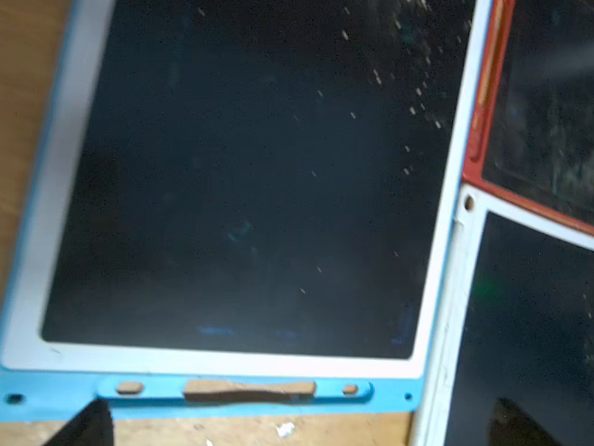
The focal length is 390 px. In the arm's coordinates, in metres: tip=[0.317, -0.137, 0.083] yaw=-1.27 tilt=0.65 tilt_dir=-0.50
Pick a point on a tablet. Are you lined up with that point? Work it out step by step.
Tablet: pixel (240, 210)
Going straight down, the gripper lands at: (203, 323)
Gap right in the picture: about 0.016 m
Gap up in the picture: about 0.041 m
Picture right, in the arm's axes = (cos(yaw), sin(yaw)) = (cos(-1.27), sin(-1.27)) = (0.296, -0.955)
Picture up, in the arm's axes = (-sin(yaw), cos(yaw)) = (0.955, 0.296)
Move = gap right * picture right + gap up * picture up = 0.016 * (0.296, -0.955) + 0.041 * (0.955, 0.296) = (0.044, -0.003) m
New position = tip + move = (0.317, -0.137) + (0.044, -0.003) = (0.361, -0.140) m
Distance to move = sqrt(0.044^2 + (-0.003)^2) = 0.044 m
Lined up (within 0.02 m)? 0.044 >= 0.02, so no
